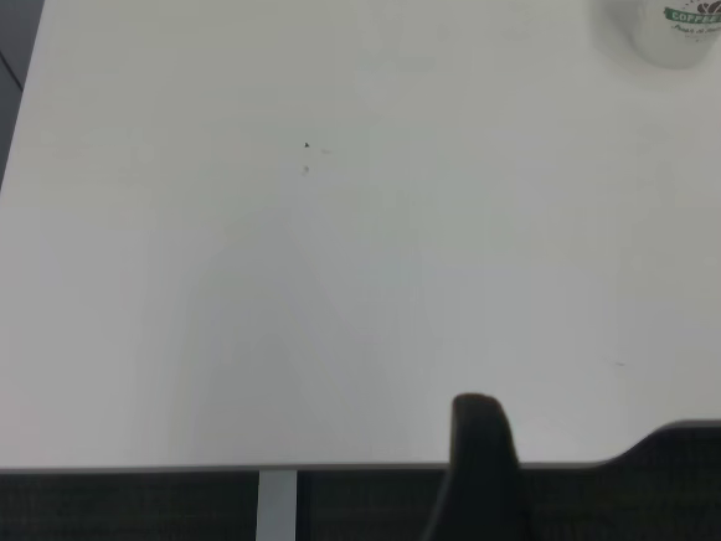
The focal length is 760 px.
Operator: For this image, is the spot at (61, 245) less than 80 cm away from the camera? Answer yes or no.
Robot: Yes
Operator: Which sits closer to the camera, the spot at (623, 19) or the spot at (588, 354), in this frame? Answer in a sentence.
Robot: Between the spot at (588, 354) and the spot at (623, 19), the nearer to the camera turns out to be the spot at (588, 354).
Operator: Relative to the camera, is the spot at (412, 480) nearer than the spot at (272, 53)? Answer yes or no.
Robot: No
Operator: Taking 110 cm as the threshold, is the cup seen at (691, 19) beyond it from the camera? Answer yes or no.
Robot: No
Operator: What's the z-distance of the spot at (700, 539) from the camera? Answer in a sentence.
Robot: The spot at (700, 539) is at a depth of 121.3 cm.
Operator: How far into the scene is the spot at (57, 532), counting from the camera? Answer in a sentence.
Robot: From where the picture was taken, the spot at (57, 532) is about 123.8 cm away.
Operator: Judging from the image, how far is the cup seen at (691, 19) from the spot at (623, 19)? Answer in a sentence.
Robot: A straight line from the cup seen at (691, 19) to the spot at (623, 19) would be 7.2 cm long.
